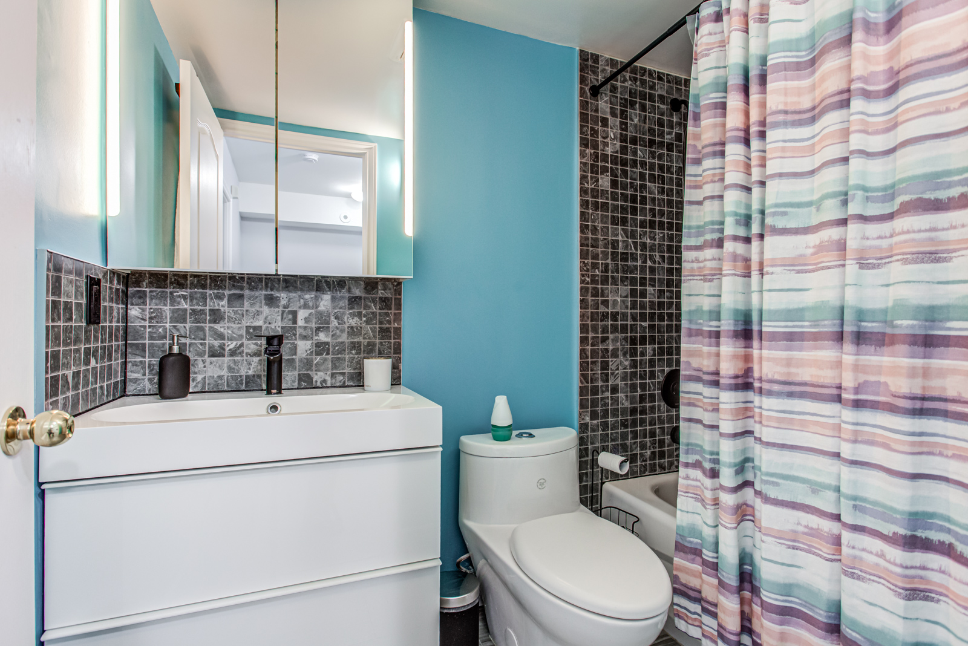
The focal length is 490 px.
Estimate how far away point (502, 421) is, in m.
1.69
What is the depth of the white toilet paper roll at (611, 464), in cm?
170.9
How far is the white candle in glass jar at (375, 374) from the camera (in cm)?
160.7
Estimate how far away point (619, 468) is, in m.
1.90
